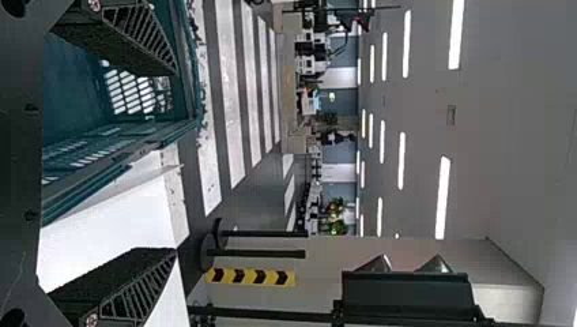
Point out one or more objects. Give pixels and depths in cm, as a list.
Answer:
- crate (159,139): 36.4 cm

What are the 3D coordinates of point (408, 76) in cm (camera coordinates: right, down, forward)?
(235.6, -166.9, 575.9)

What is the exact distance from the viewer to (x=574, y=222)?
1934mm

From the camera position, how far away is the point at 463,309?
1.608 m

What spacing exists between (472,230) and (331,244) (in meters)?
1.622

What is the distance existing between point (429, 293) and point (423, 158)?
368.4 cm

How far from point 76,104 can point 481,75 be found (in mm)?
3616

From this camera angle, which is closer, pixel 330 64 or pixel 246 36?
pixel 246 36

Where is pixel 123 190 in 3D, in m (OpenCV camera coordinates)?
(-0.277, 0.047, 0.491)

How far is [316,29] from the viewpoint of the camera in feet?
29.464

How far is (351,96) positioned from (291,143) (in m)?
4.452

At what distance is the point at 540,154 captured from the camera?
7.331ft

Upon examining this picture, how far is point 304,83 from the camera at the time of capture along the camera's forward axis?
939.6 centimetres

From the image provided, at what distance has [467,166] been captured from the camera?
3.389 m

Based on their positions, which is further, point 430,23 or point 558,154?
point 430,23

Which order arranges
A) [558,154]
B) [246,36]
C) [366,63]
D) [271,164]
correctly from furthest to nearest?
1. [366,63]
2. [271,164]
3. [246,36]
4. [558,154]

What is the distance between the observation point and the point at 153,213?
1.944 ft

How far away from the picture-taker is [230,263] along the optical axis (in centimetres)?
270.3
